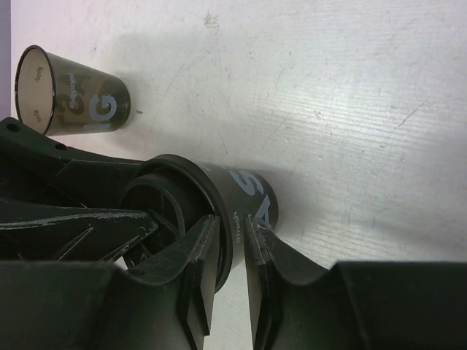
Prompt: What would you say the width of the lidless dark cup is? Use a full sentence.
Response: In reality, the lidless dark cup is 0.074 meters wide.

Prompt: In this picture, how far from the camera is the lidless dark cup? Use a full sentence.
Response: The estimated depth of the lidless dark cup from the camera is 0.270 meters.

